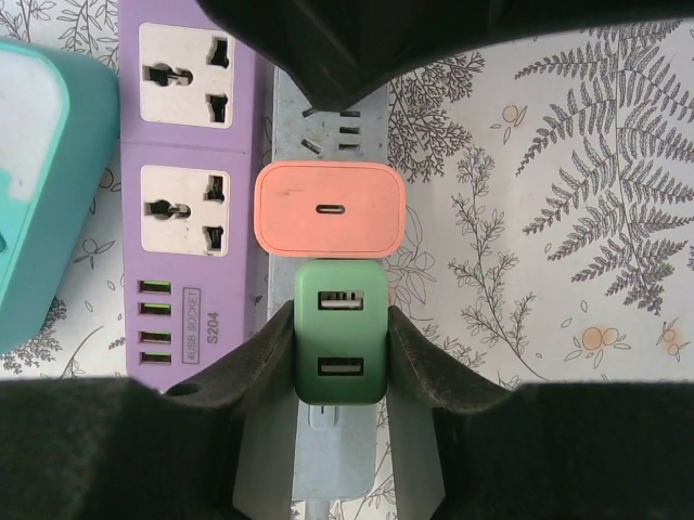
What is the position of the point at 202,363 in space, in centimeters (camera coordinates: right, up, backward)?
(-6.3, -4.5, -18.1)

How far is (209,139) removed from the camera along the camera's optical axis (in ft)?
0.53

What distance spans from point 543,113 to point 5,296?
240 mm

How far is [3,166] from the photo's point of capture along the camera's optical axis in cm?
14.5

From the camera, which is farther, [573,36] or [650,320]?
[650,320]

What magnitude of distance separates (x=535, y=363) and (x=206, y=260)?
175mm

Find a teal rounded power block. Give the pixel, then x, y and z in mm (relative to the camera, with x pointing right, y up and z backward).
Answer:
(33, 195), at (-111, 22, -149)

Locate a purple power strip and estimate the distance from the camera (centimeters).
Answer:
(191, 184), 16.4 centimeters

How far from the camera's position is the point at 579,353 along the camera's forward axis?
227mm

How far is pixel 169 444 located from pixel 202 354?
15.9cm

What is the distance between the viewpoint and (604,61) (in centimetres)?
19.3

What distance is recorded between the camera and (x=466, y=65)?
0.623 ft

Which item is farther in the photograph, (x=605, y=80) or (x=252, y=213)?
(x=605, y=80)

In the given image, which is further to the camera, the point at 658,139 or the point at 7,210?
the point at 658,139

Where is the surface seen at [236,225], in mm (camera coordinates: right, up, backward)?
(-45, 13, -169)

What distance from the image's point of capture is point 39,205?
15.1 cm

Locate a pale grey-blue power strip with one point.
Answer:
(325, 434)

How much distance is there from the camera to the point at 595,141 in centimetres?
20.2

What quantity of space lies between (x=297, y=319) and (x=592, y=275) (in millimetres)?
172

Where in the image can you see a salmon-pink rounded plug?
(330, 210)

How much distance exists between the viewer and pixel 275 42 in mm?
116
